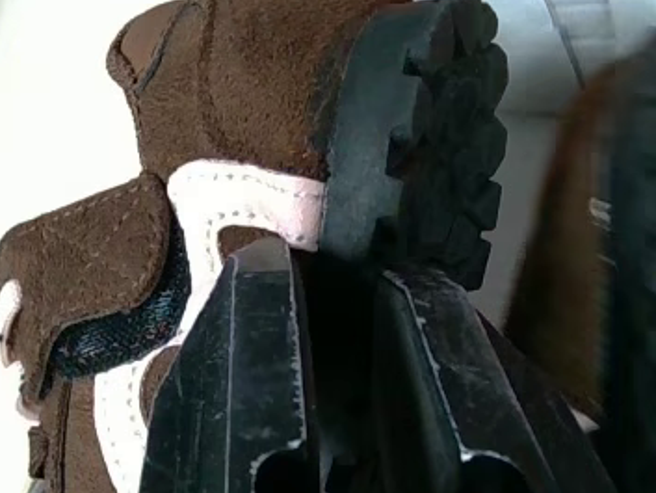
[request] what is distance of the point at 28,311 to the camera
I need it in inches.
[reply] 5.5 inches.
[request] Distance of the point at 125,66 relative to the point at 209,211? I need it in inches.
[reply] ~1.8 inches
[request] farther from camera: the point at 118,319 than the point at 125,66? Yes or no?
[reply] no
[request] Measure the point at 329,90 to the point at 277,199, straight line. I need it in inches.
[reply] They're about 0.7 inches apart.
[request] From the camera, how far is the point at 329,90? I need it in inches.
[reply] 4.4 inches.
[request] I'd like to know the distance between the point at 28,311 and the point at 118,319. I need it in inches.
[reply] Roughly 1.1 inches.
